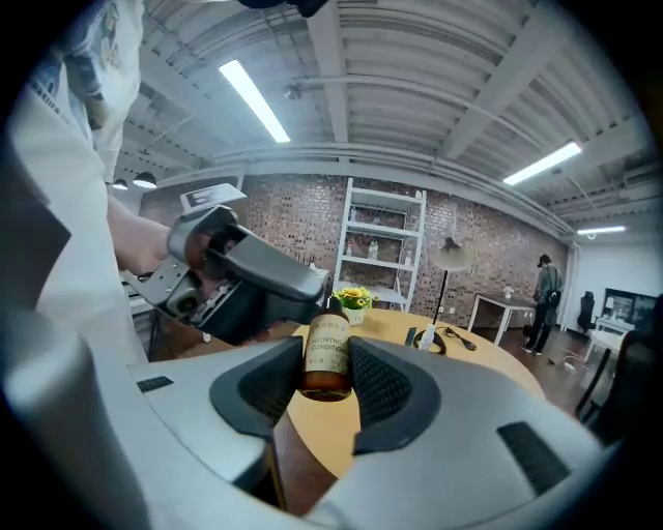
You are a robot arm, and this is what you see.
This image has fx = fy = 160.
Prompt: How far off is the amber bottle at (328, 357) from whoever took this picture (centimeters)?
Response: About 9.0 centimeters.

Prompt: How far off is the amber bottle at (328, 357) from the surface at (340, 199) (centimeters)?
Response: About 271.5 centimeters.

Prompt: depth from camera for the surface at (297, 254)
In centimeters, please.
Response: About 269.4 centimeters.

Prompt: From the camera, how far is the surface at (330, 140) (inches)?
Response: About 89.8 inches.

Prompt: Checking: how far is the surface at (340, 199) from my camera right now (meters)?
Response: About 2.564 meters.

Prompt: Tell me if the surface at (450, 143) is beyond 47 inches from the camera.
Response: Yes.

